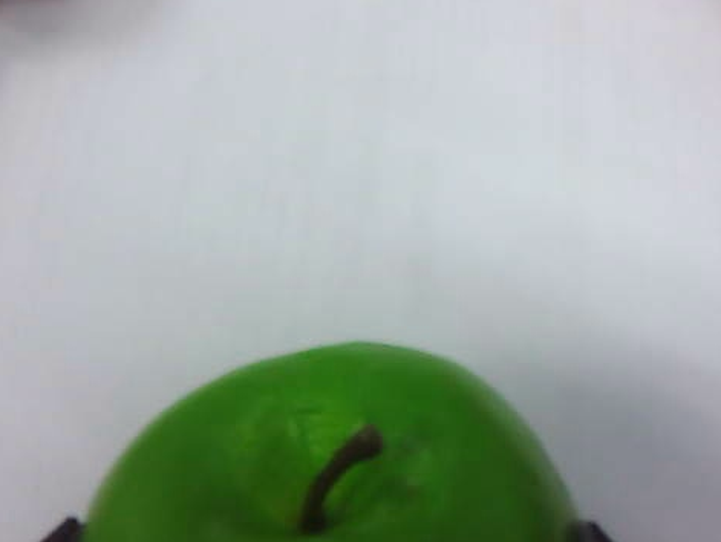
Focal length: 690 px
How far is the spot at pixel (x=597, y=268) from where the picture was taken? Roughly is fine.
180 mm
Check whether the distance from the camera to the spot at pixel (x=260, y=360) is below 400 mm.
yep
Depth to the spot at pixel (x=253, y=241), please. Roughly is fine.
191 mm
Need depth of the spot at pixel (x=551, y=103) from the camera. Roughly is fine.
201 mm
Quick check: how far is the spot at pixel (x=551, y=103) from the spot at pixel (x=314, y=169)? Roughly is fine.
72 mm
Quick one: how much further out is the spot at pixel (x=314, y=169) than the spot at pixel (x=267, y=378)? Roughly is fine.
88 mm
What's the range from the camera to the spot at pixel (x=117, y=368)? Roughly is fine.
180 mm
